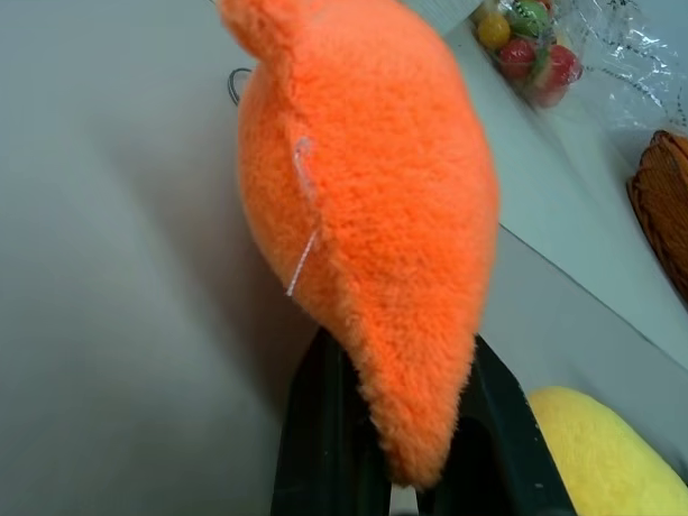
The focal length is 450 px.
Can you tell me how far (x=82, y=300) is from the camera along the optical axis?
8.1 cm

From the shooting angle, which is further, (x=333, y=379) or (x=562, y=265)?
(x=562, y=265)

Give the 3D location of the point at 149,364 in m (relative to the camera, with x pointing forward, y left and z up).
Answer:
(0.084, 0.037, -0.020)

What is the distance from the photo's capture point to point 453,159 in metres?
0.066

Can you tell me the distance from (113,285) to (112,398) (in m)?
0.022

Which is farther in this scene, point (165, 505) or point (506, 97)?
point (506, 97)

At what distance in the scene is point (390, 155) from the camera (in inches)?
2.49

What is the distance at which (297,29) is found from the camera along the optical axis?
0.205 feet

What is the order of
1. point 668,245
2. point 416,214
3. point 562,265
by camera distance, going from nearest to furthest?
point 416,214 < point 562,265 < point 668,245

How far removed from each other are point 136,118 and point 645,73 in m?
0.397

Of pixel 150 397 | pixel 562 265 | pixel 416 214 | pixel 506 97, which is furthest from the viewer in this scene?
pixel 506 97

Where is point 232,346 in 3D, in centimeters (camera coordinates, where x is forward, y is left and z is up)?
(9.7, 2.4, -1.9)

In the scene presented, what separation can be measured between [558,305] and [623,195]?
34.2cm

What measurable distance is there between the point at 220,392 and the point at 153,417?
1.4 cm

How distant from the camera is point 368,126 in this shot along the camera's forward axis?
0.209 ft

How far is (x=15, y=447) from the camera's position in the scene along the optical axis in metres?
0.067

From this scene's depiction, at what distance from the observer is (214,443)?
3.38 inches

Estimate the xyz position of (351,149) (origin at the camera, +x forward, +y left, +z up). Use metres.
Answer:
(0.063, -0.001, 0.015)

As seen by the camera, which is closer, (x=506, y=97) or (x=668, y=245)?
(x=506, y=97)

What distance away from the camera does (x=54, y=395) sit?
0.072 meters

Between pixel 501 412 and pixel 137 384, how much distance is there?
6.4cm

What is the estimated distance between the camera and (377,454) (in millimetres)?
61
